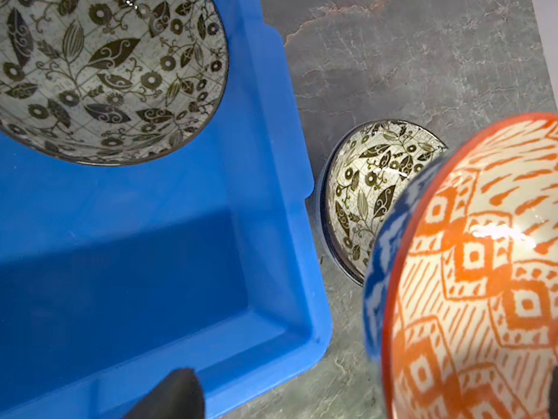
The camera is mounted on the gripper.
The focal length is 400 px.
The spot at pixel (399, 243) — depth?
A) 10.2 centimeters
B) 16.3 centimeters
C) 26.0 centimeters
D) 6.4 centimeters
A)
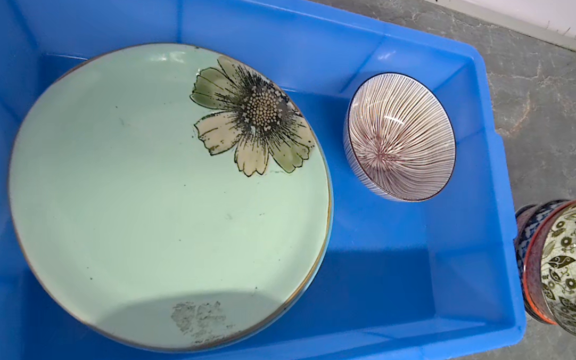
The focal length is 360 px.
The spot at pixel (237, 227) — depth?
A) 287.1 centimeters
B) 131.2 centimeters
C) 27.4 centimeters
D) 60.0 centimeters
C)
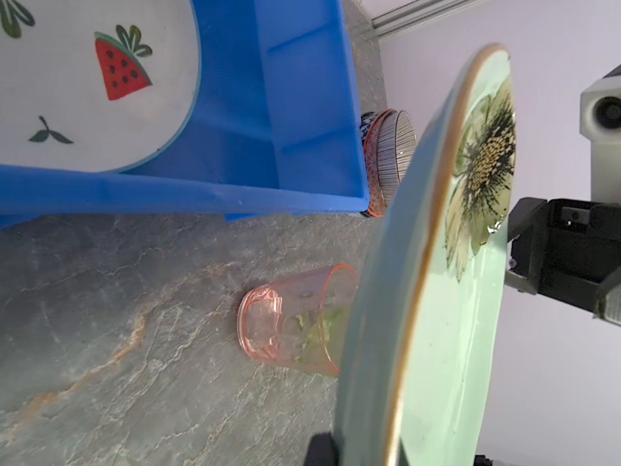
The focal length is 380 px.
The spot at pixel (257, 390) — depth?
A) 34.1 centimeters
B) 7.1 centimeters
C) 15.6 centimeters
A)
